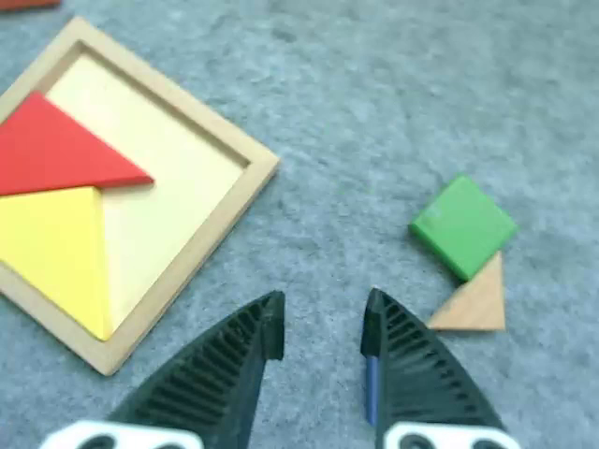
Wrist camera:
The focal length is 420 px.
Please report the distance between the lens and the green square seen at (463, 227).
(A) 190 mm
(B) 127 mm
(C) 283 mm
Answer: (A)
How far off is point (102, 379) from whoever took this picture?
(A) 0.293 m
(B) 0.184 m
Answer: (B)
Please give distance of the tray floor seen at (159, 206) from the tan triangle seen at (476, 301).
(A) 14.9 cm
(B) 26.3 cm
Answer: (A)
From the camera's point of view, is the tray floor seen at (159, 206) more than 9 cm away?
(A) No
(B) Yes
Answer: (B)
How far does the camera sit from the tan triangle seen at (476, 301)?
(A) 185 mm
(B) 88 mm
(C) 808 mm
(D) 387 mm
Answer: (A)
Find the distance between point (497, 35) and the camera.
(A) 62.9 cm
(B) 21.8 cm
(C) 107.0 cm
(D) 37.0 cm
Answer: (B)
